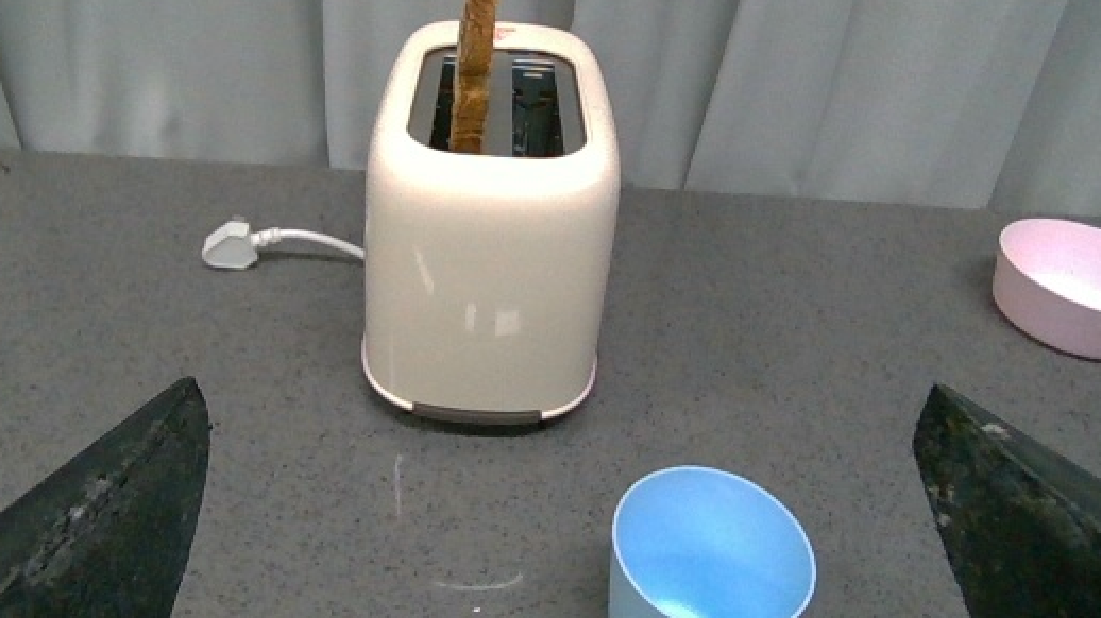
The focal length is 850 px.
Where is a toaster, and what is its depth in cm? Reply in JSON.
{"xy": [485, 243], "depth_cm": 40.7}
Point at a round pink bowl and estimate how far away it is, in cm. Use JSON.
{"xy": [1065, 309], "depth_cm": 55.1}
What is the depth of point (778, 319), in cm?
58.4
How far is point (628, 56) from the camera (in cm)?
66.1
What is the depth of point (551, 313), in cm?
43.1
